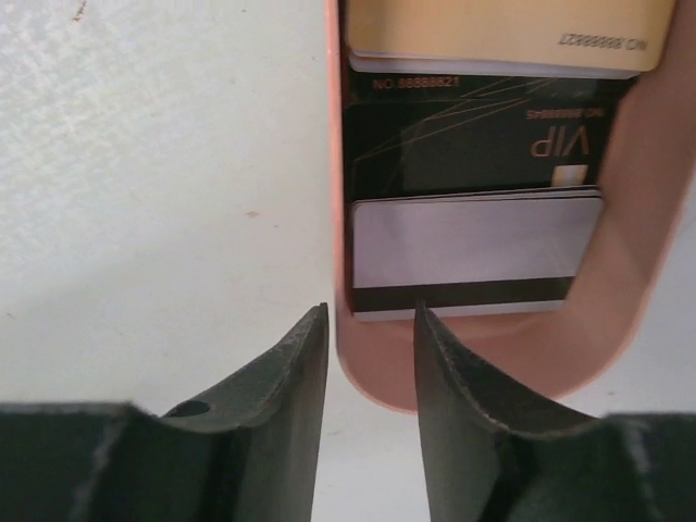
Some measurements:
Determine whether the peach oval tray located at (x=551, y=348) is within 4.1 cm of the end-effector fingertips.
no
